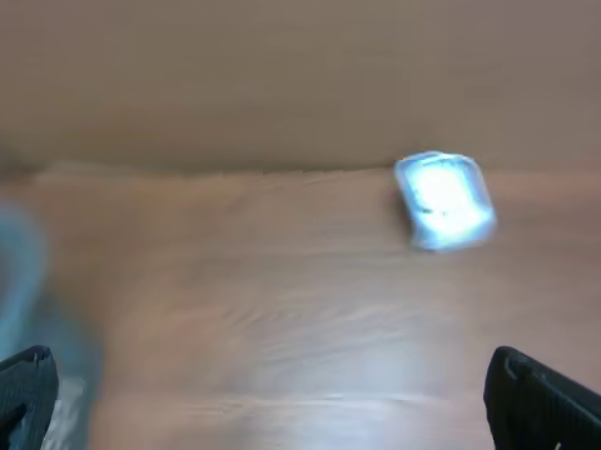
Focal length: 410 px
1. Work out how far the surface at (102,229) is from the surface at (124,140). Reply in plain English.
It comes to 6.1 inches.
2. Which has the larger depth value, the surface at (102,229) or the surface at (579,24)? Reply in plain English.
The surface at (102,229) is more distant.
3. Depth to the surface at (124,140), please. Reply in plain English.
I'd estimate 26.3 inches.
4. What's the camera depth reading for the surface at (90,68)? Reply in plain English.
That's 21.5 inches.
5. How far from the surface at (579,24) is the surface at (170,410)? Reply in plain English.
The distance is about 28.0 inches.
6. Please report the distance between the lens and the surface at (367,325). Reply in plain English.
About 23.4 inches from the camera.
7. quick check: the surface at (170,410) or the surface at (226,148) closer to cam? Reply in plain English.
The surface at (170,410) is closer to the camera.
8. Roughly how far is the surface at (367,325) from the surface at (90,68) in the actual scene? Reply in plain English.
It comes to 21.2 inches.
